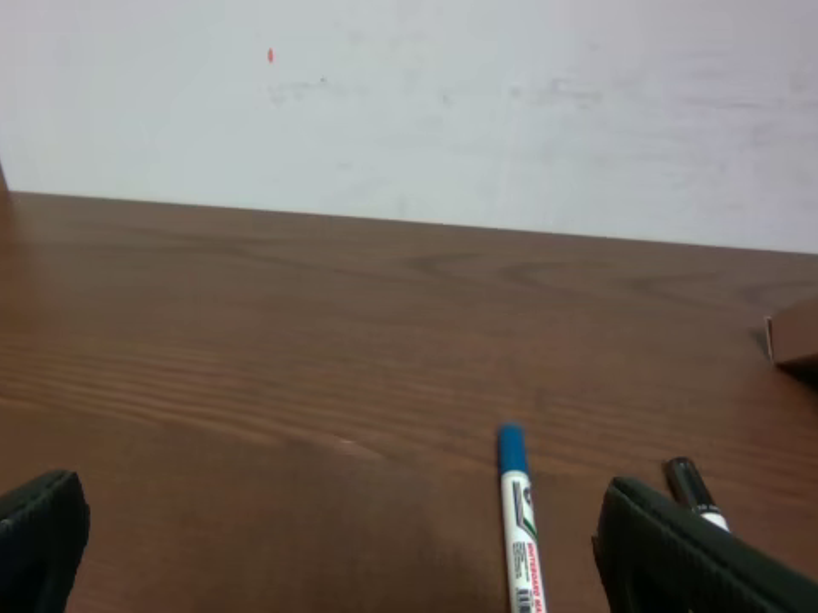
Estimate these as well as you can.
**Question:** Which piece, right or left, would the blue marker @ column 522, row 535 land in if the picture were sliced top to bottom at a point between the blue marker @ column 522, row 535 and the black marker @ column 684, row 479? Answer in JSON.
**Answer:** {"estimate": "left"}

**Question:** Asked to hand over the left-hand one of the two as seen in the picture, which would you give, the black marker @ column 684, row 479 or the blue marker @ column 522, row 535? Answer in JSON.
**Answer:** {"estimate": "the blue marker"}

